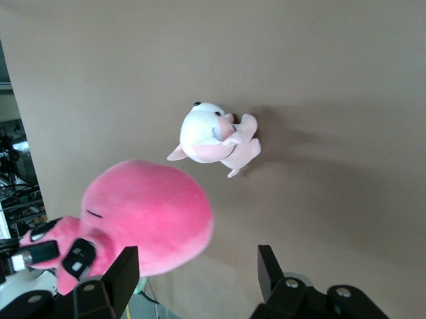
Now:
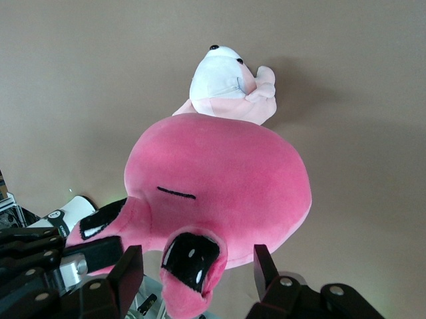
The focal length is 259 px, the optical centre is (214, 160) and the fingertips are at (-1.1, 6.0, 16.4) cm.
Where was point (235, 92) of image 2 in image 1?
[212, 139]
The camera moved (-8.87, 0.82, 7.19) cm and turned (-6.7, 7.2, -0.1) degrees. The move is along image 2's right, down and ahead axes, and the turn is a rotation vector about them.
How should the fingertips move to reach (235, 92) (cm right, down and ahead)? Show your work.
In image 1: (212, 139)
Lens distortion: small
With the camera's turn undone = (212, 139) rotated by (6.7, -7.2, 0.1) degrees = (179, 108)
Parallax in x = 179 - 235 = -56 px
Pixels from centre = 179 - 214 = -35 px
Depth = (focal length · move right - pixels from centre · move ahead) / parallax = (259 · (-8.87) - (-35) · 7.19) / (-56) = (-2297.33 - (-251.65)) / (-56) = -2045.68 / (-56) = 36.5 cm
Right of the camera = (x - centre x) · depth / focal length = (235 - 214) · 36.5 / 259 = 3.0 cm
Down from the camera = (y - centre y) · depth / focal length = (92 - 160) · 36.5 / 259 = -9.6 cm
From the fingertips = (right, down, depth) - fingertips = (3.0, -9.6, 36.5) - (-1.1, 6.0, 16.4) = (4.1, -15.6, 20.1) cm
Between the fingers? no
